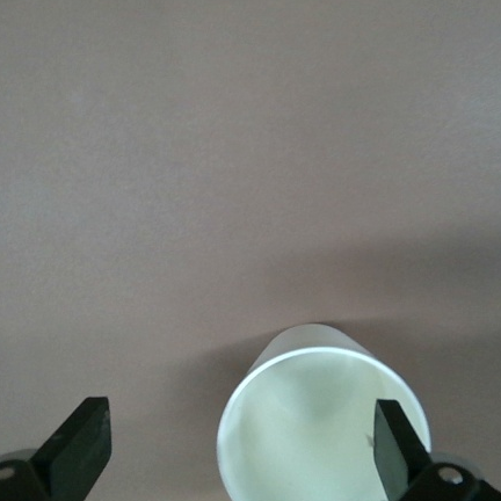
1. How do I reposition the tool tip sideways and up or down so it's aimed at the white cup @ [329, 472]?
Right 3.7 centimeters; down 4.0 centimeters.
2. Measured only along the gripper's pointing direction, how far away from the fingertips is the white cup @ [329, 472]?
3.5 centimeters.
